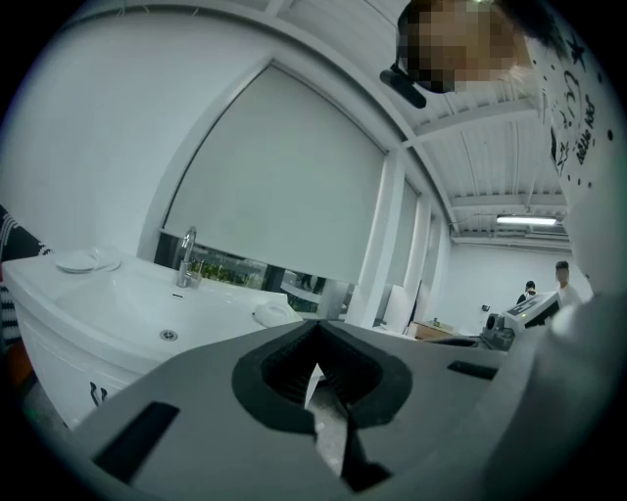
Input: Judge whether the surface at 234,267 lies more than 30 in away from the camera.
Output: yes
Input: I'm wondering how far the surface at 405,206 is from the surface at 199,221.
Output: That's roughly 2271 mm.
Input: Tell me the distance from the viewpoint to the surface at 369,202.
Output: Its depth is about 1389 mm.
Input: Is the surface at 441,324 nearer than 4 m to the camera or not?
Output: yes
